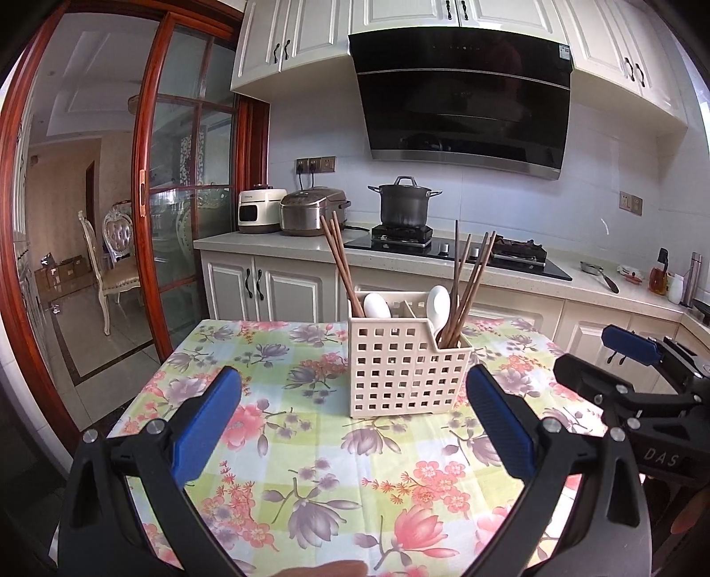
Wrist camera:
Based on this photo, what's the distance between point [376, 510] and the white spoon at pixel [376, 306]? No need to be exact.
Answer:
roughly 23cm
How far back from the lens is the cream perforated utensil holder at pixel [402, 369]? No need to be exact.
Answer:
That's 30cm.
Would you say point [462, 209] sits under 90cm away from the camera?
Answer:
no
Of the two, the white spoon at pixel [376, 306] and point [529, 288], which is closest to the camera?
Answer:
It looks like the white spoon at pixel [376, 306] is nearer.
distance from camera to the floral tablecloth at pixel [284, 448]? No need to be exact.
Answer:
It's roughly 27cm from the lens.
Which one is more distant from the lens: point [376, 510] or point [449, 216]?
Answer:
Point [449, 216], by depth.
